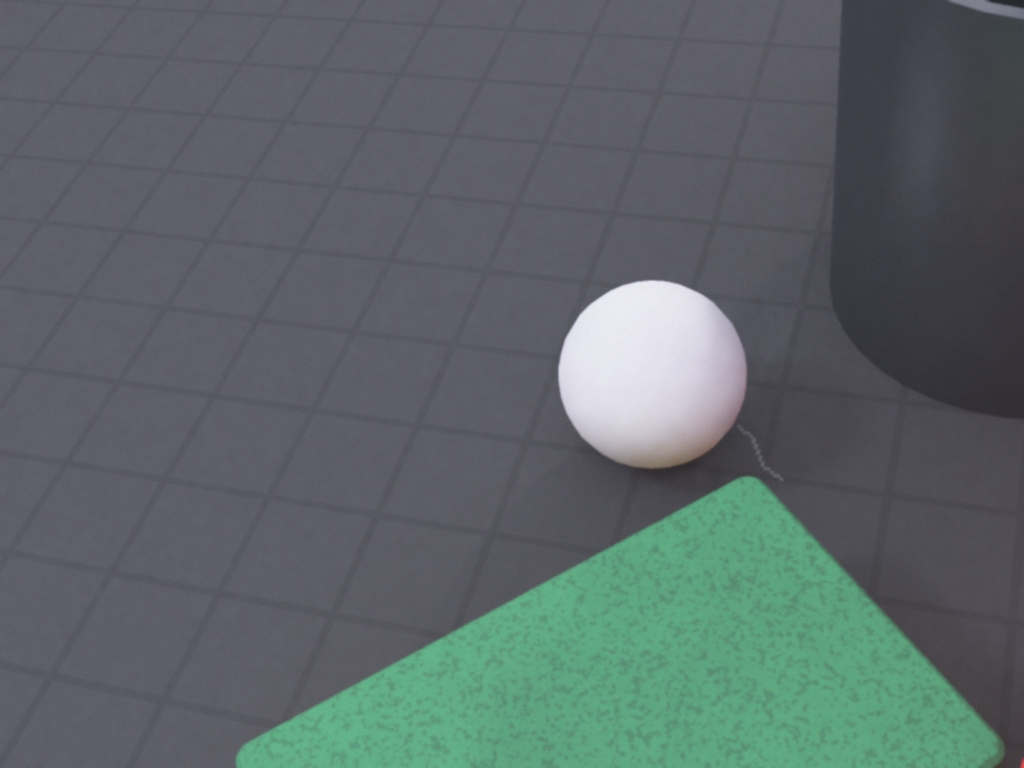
Question: Along the viewing direction, how far away is the ball at pixel (652, 374), in centimetres? Roughly is fine.
Answer: 28

Question: Please tell me the depth of point (738, 578) as seen from the camera. Use centimetres. Roughly is fine.
Answer: 25

Question: For this image, determine the depth of point (956, 739). Use centimetres. Roughly is fine.
Answer: 23

